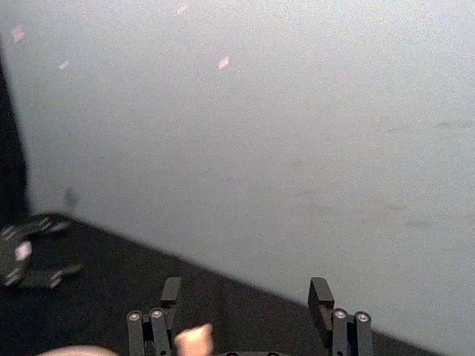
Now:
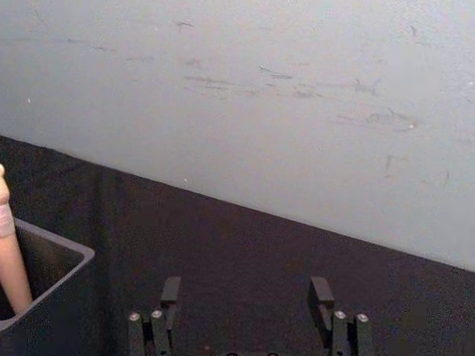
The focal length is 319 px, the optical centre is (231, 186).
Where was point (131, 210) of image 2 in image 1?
[252, 324]
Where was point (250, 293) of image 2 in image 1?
out of view
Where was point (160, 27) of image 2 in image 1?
[279, 166]
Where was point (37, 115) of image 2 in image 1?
[169, 228]
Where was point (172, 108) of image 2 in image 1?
[287, 229]
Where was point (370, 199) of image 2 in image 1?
out of view
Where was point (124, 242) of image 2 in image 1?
out of view
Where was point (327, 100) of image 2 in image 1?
[442, 230]
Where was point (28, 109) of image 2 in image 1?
[163, 222]
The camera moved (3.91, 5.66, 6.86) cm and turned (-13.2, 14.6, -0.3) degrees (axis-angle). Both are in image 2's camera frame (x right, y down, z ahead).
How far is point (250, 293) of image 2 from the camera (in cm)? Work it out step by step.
In image 1: out of view, so can't triangulate
Depth by eye ≈ 30.8 cm
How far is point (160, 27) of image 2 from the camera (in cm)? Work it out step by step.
In image 1: (279, 166)
Lens distortion: small
Without the rotation = (279, 166) rotated by (13.2, -14.6, 0.3) degrees = (197, 90)
Shift in y = 90 − 27 = 63 px
Pixels from centre = 90 − 186 = -96 px
Depth = (focal length × move down − pixels from centre × move ahead) / shift = (319 × 5.66 − (-96) × 6.86) / 63 = (1805.54 − (-658.56)) / 63 = 2464.1 / 63 = 39.1 cm
